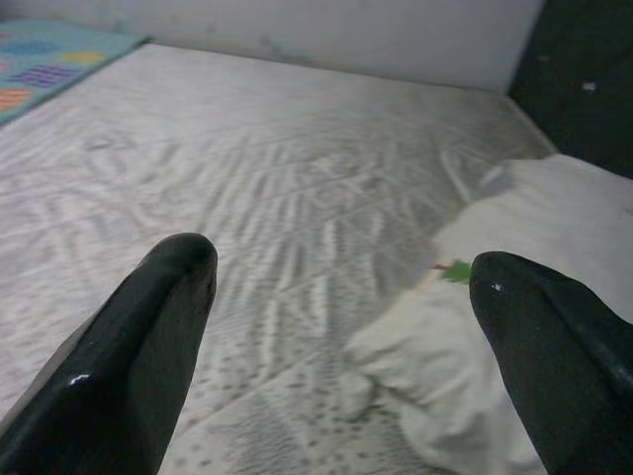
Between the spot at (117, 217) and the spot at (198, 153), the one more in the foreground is the spot at (117, 217).
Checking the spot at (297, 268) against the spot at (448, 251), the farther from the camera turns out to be the spot at (297, 268).
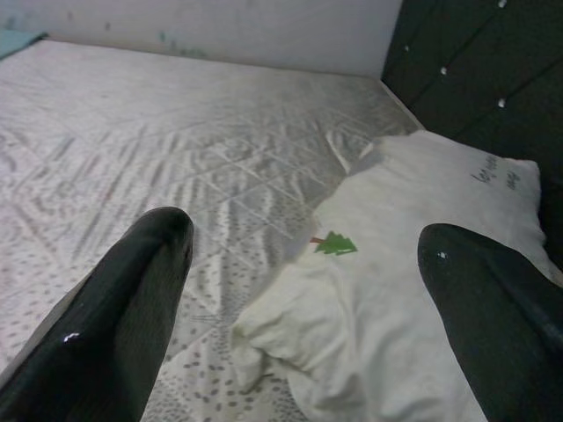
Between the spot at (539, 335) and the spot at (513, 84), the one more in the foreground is the spot at (539, 335).
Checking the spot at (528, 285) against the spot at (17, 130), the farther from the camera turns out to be the spot at (17, 130).
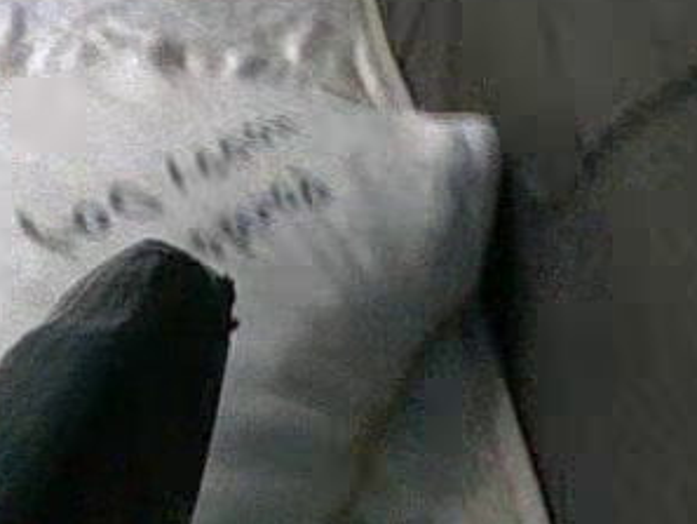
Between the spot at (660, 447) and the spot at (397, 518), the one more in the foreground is the spot at (660, 447).
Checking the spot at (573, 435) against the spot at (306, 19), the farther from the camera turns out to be the spot at (306, 19).
